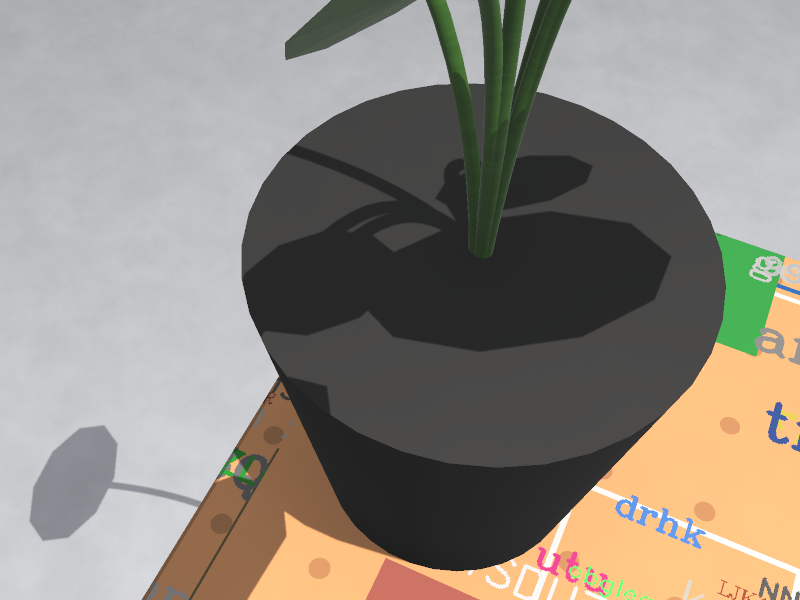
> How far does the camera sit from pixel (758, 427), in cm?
38.4 cm
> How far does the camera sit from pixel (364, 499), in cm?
30.3 cm
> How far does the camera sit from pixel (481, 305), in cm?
26.7 cm
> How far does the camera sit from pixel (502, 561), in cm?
34.6 cm
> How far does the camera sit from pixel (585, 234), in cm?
28.3 cm
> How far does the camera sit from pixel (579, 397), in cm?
25.2 cm
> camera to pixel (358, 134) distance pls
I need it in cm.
30.2 cm
